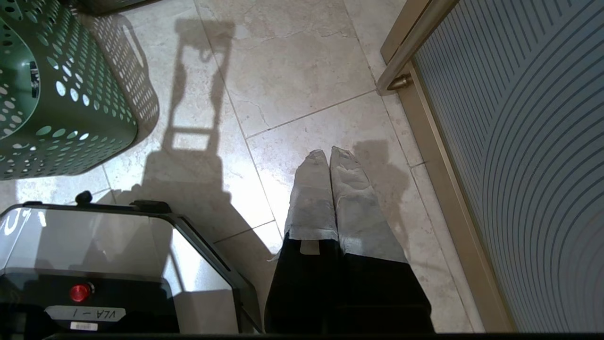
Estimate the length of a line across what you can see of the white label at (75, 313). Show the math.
Real size: about 10.9 cm
Edges: (47, 312), (124, 315)
Apparent size = sqrt((124 - 47)^2 + (315 - 312)^2) = 77 px
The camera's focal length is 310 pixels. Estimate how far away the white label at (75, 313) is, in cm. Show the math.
Distance from the camera = focal length * real size / apparent size = 310 * 10.9 / 77 = 43.9 cm
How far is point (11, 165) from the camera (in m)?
0.450
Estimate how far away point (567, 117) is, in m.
0.310
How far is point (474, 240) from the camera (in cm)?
57.4
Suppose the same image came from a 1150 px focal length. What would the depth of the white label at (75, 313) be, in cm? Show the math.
Distance from the camera = focal length * real size / apparent size = 1150 * 10.9 / 77 = 162.8 cm
